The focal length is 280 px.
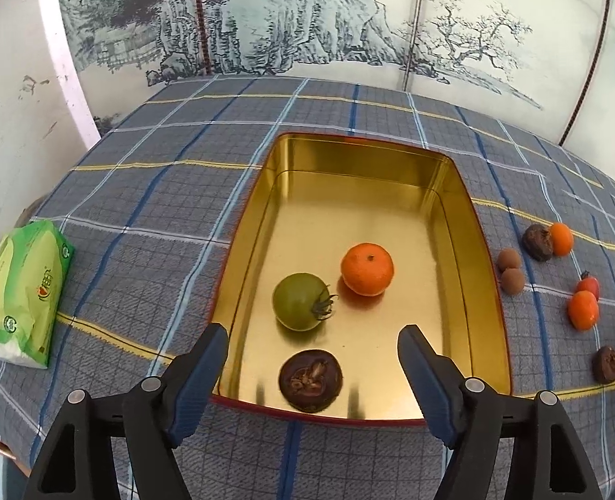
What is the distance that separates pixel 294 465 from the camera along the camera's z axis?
133 millimetres

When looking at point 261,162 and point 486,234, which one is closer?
point 486,234

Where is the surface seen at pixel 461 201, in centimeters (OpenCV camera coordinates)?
(13.7, -4.3, 22.0)

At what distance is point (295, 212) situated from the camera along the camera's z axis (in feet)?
0.839

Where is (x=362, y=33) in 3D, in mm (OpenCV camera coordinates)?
(121, -487, 484)

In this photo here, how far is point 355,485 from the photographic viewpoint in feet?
0.407

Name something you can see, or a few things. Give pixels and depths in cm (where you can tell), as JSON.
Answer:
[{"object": "orange mandarin", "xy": [366, 269], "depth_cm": 18.7}, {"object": "green tomato", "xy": [302, 302], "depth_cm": 16.7}, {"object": "gold tin", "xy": [461, 236], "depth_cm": 21.7}, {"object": "dark brown wrinkled fruit", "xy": [311, 381], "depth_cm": 14.5}, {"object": "green tissue pack", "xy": [21, 295]}]

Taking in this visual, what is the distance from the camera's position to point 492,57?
432 mm

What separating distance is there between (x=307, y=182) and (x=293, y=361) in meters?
0.184

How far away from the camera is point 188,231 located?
242 mm

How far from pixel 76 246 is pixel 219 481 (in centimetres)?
26.7

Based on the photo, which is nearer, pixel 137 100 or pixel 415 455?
pixel 415 455

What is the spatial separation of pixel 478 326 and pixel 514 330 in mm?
54

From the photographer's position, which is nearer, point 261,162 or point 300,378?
point 300,378

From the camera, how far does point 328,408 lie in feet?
0.514

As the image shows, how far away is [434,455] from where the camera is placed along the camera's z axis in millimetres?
132

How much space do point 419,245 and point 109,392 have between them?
0.929 feet

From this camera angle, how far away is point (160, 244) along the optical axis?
232 mm
